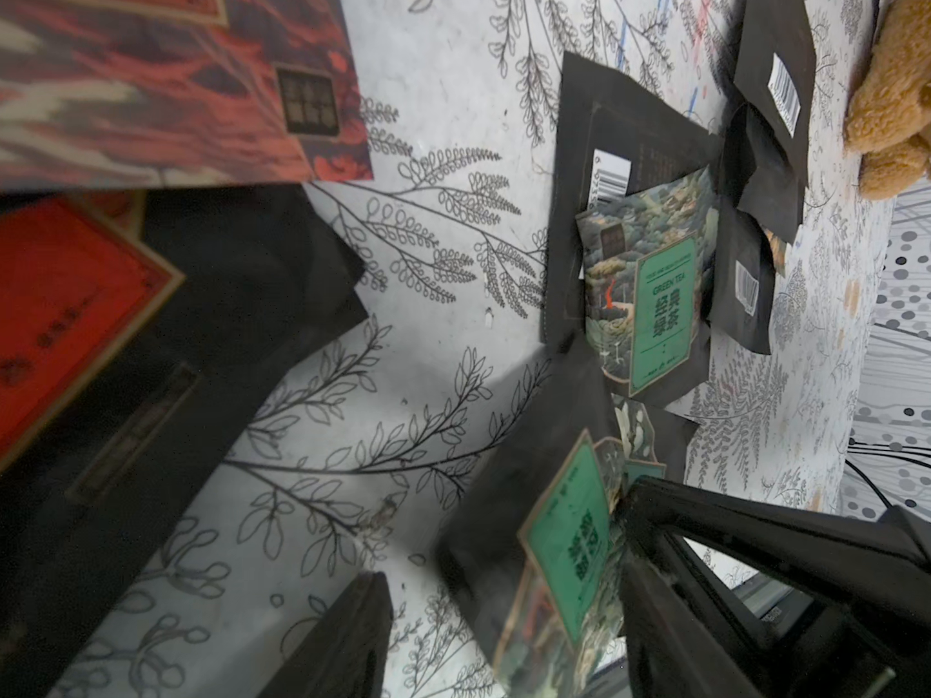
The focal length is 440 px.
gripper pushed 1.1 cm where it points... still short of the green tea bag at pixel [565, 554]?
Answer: Yes.
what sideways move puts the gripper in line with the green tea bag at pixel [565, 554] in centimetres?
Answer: Right by 1.9 cm.
